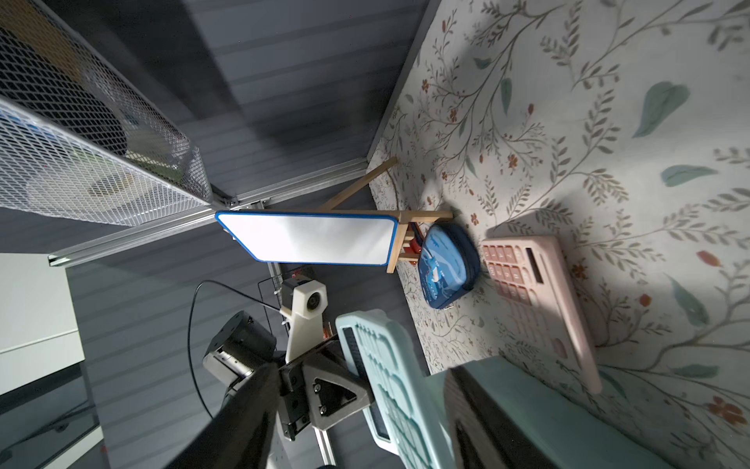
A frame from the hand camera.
### Does the floral-printed white table covering located at <568, 122> fall inside the right half of the frame?
yes

### For someone facing the lens head-on, which arm, left or right, could reach the floral-printed white table covering located at <568, 122> without crossing their body?
left

